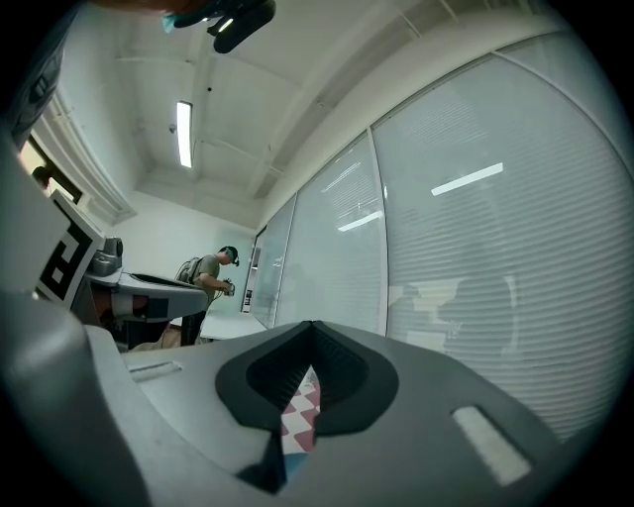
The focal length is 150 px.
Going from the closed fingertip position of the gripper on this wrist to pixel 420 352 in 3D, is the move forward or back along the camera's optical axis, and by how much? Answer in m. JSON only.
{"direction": "back", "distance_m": 0.048}

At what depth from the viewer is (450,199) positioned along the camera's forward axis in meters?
0.423

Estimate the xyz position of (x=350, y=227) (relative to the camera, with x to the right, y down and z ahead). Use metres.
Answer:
(0.197, -0.133, 0.836)

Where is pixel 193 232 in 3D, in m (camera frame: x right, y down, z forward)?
(-2.410, -0.363, 2.487)

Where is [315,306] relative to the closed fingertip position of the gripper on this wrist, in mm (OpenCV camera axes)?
(7, 294, 788)

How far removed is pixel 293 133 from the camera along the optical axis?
200.9 cm

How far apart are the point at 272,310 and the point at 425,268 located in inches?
53.21

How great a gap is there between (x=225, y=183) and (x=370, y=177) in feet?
11.407

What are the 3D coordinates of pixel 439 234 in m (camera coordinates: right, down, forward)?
(0.438, -0.058, 0.441)

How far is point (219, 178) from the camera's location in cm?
285.8

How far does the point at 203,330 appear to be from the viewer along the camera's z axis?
0.910 m

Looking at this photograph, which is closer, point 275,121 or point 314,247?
point 314,247

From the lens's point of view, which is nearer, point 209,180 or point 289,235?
point 289,235

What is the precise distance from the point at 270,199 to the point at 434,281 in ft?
9.938

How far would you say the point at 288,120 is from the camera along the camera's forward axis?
1.664 meters

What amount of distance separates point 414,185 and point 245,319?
78.31 inches

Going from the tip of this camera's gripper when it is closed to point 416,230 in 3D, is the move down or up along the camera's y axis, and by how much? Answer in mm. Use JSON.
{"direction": "up", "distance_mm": 132}

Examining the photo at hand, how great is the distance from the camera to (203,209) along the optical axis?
2660 millimetres

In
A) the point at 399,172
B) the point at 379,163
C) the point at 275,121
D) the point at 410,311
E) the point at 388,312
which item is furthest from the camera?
the point at 275,121

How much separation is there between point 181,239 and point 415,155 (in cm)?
353.2

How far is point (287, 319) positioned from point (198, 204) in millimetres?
3064

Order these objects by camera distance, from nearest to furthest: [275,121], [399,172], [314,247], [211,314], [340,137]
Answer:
[399,172] < [314,247] < [340,137] < [211,314] < [275,121]

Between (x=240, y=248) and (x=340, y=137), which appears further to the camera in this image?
(x=240, y=248)

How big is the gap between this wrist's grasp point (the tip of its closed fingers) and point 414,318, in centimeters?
52.1

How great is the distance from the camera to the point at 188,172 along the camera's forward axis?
2419 mm

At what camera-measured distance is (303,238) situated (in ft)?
4.182

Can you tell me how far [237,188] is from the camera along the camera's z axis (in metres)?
3.192
